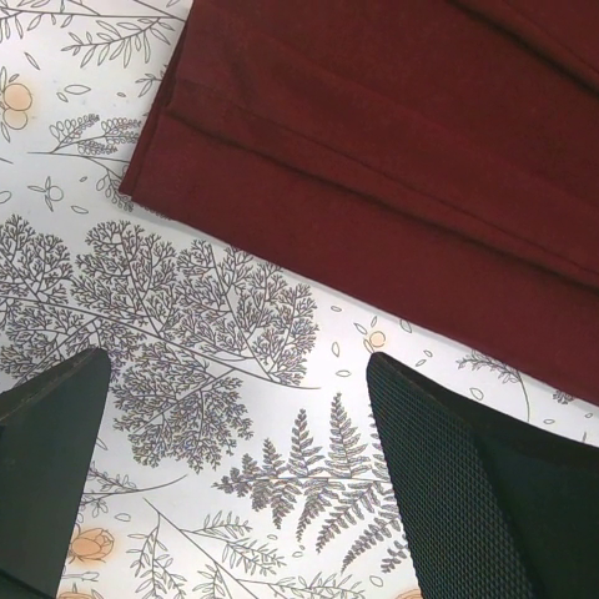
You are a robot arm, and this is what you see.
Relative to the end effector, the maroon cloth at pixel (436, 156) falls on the right.
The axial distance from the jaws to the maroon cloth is nine centimetres.
